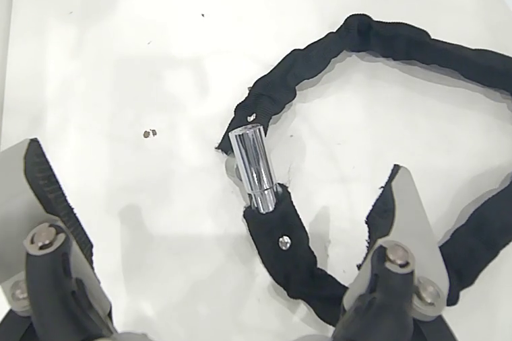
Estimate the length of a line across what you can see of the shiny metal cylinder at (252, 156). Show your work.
Real size ≈ 4.8 cm
Endpoints: (244, 126), (268, 212)
Apparent size = sqrt((268 - 244)^2 + (212 - 126)^2) = 89 px
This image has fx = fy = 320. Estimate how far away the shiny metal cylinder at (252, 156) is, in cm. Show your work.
Depth = focal length * real size / apparent size = 320 * 4.8 / 89 = 17.3 cm
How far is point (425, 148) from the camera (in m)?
0.207
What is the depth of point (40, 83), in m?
0.246
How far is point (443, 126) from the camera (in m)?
0.211
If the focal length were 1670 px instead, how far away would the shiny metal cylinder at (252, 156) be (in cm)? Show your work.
Depth = focal length * real size / apparent size = 1670 * 4.8 / 89 = 90.1 cm
